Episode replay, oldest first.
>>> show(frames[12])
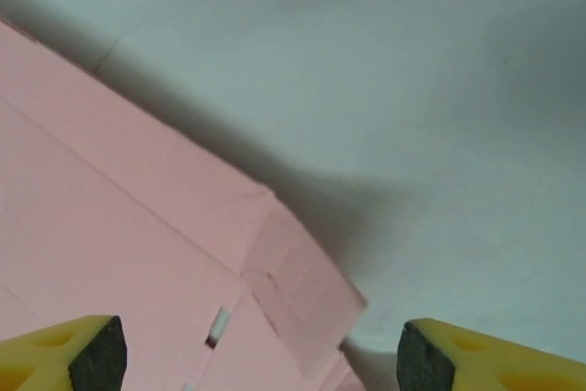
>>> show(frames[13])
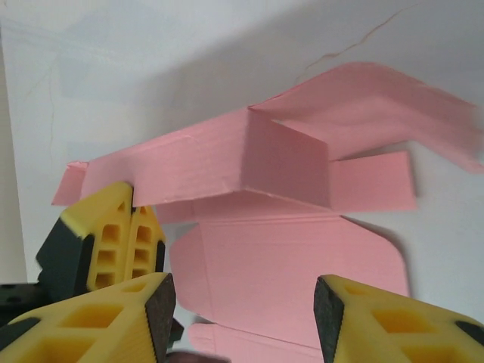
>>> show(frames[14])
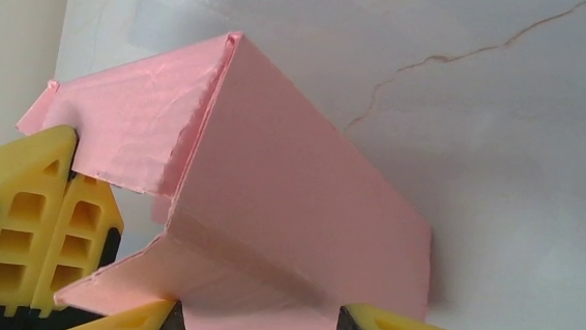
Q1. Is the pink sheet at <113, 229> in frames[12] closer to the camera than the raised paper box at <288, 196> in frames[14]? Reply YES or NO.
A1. NO

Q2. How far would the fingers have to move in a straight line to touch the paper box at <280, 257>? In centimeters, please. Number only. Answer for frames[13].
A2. 15.3

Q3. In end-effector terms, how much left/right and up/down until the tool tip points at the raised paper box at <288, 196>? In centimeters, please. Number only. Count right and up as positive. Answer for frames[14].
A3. [+0.6, +2.7]

